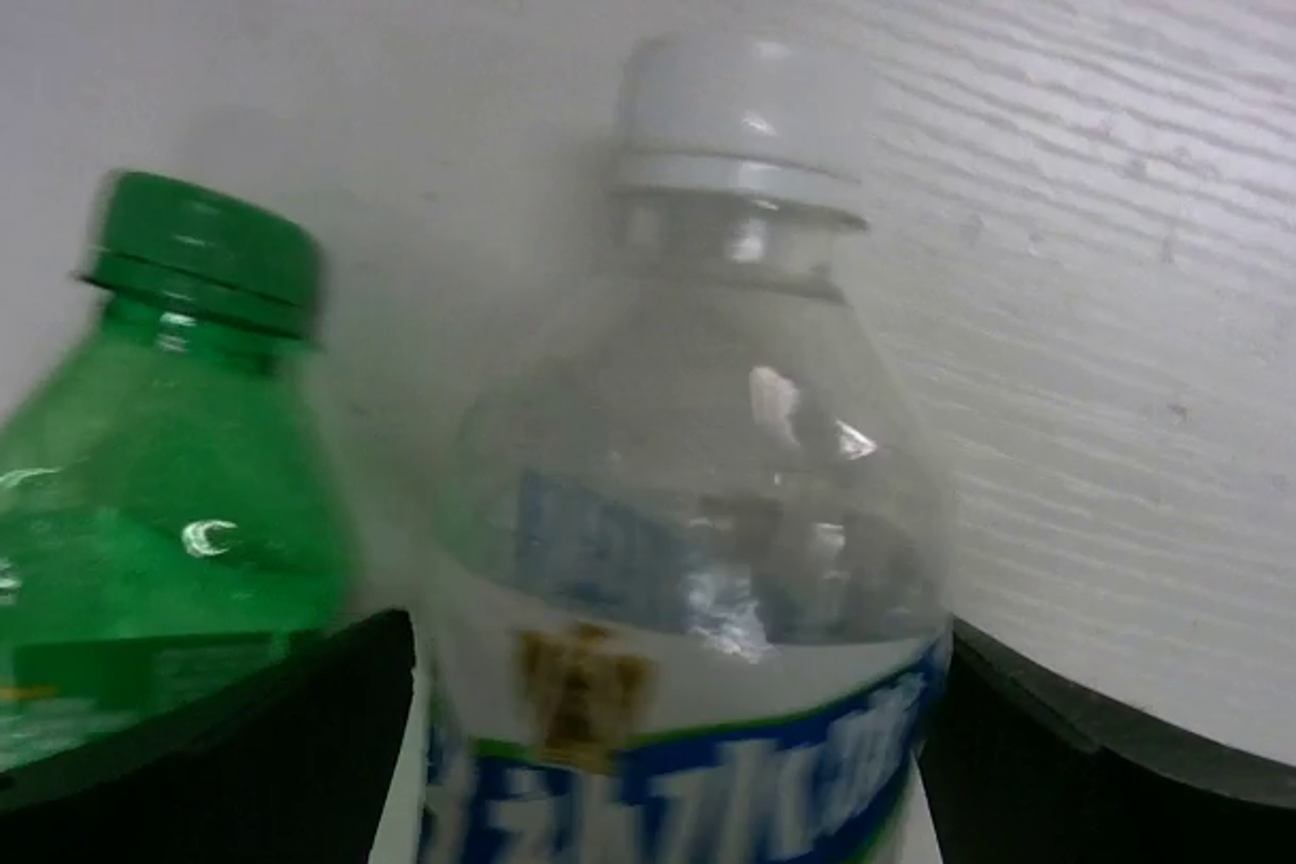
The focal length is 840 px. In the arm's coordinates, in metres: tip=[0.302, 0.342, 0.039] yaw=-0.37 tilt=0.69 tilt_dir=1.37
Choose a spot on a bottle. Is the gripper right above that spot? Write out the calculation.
Bottle: at (688, 626)
Spot straight below the gripper: (655, 625)
Offset right in the image ~ 0.013 m
Offset up in the image ~ 0.017 m
Image right, in the arm's axes = (cos(yaw), sin(yaw)) = (cos(-0.37), sin(-0.37)) = (0.932, -0.362)
Image up, in the arm's axes = (-sin(yaw), cos(yaw)) = (0.362, 0.932)
Move = offset right * image right + offset up * image up = 0.013 * (0.932, -0.362) + 0.017 * (0.362, 0.932) = (0.018, 0.011) m
Goal = tip + move = (0.302, 0.342) + (0.018, 0.011) = (0.320, 0.353) m
Length of the move = sqrt(0.018**2 + 0.011**2) = 0.021 m
Lined up (within 0.02 m)? 0.021 >= 0.02, so no
